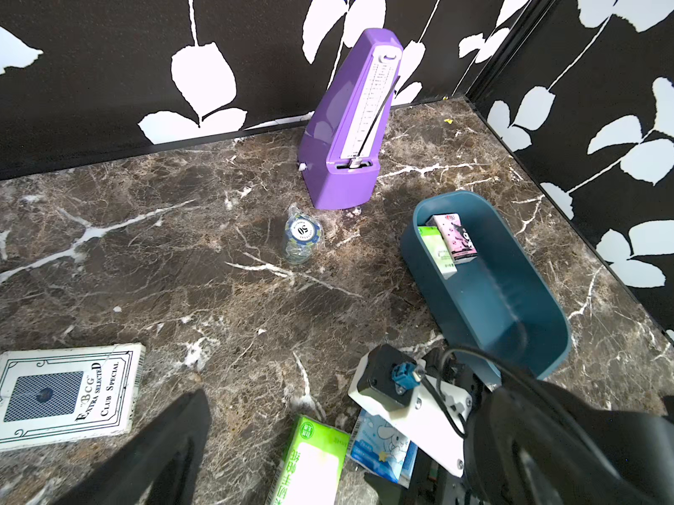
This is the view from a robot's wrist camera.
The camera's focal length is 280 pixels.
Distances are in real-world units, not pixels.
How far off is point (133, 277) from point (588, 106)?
83.1 cm
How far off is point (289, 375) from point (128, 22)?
36.8 cm
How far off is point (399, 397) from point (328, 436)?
11.5 cm
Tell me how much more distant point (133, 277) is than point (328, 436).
4.3 cm
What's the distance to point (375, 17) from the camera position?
41.8 cm
